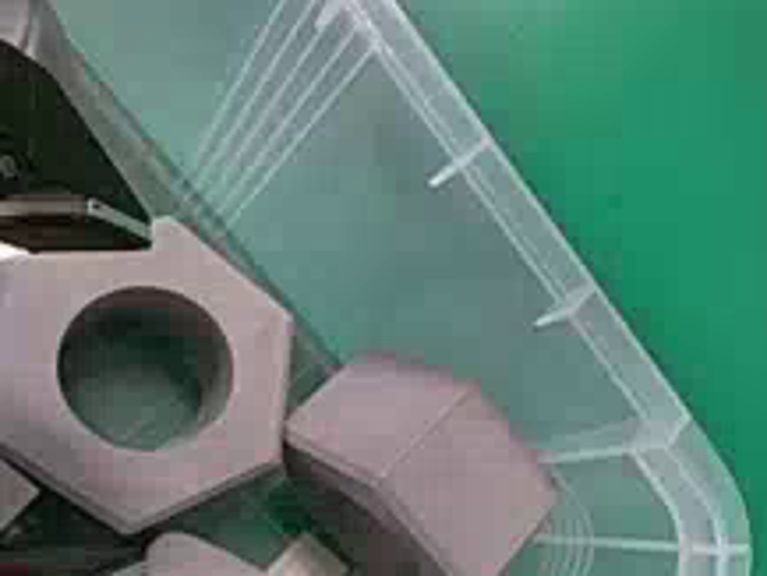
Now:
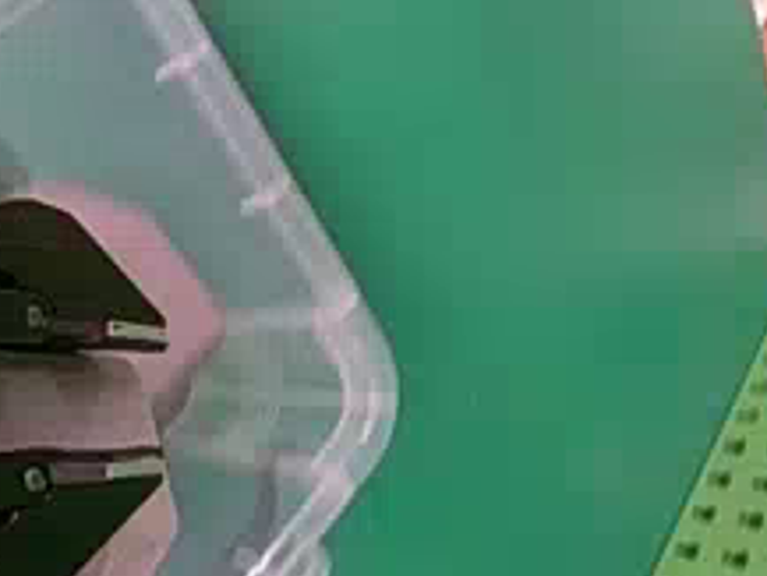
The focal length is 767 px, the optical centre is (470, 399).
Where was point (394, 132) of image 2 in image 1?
[675, 214]
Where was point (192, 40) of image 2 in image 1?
[470, 133]
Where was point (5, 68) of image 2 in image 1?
[279, 212]
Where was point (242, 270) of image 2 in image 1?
[538, 396]
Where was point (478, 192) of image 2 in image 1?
out of view
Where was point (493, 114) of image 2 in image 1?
out of view
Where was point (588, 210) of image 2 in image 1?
out of view
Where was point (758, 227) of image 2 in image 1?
out of view
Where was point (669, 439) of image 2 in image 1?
out of view
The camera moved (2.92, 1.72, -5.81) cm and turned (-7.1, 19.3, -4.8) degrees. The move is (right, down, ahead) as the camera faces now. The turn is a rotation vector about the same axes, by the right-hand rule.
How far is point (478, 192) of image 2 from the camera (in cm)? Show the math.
Same point in image 1: out of view, so can't triangulate
Depth ≈ 56.0 cm
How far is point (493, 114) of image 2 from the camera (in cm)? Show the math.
Same point in image 1: out of view, so can't triangulate
Depth ≈ 56.9 cm
